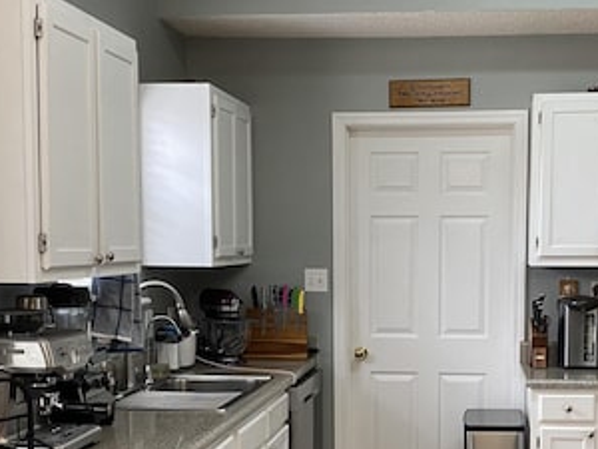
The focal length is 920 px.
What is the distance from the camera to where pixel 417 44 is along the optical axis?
15.0 ft

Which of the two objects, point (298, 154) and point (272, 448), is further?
point (298, 154)

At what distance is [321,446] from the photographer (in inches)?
184

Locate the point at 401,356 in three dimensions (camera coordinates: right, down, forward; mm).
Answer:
(524, 672, 4662)

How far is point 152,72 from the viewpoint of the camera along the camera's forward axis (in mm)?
4255

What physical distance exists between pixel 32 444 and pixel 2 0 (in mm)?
1093

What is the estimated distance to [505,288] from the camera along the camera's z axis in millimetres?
4554

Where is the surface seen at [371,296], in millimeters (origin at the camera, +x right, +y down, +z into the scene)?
(373, 368, 4707)

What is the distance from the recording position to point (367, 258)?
4.71 metres

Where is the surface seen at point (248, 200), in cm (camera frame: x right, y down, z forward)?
(-24, -11, 453)

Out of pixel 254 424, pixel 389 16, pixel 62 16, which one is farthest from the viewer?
pixel 389 16

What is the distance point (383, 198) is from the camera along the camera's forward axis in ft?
15.4

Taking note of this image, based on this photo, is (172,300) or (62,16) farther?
(172,300)

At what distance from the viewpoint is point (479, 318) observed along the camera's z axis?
181 inches

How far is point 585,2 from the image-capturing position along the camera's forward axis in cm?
397

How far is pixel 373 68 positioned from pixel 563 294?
4.73ft

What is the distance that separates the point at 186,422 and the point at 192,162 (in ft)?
4.35

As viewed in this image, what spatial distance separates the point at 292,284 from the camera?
15.4 feet

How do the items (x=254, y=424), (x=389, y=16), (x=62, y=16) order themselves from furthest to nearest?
1. (x=389, y=16)
2. (x=254, y=424)
3. (x=62, y=16)

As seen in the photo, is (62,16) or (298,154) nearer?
(62,16)

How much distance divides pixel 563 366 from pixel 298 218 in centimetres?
150

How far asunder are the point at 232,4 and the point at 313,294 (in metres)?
1.43

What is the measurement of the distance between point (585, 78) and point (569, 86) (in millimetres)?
82
